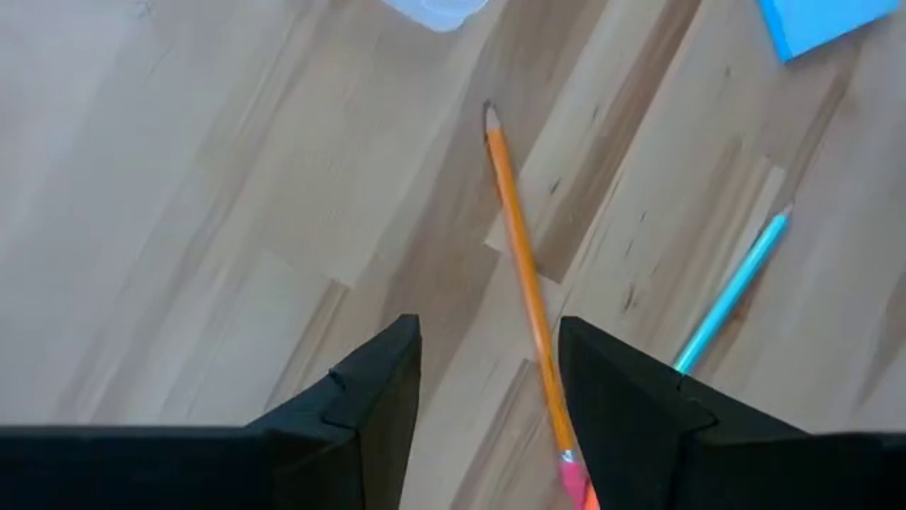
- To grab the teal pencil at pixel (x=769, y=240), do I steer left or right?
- Right.
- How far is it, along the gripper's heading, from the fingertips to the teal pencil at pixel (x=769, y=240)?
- 13.6 cm.
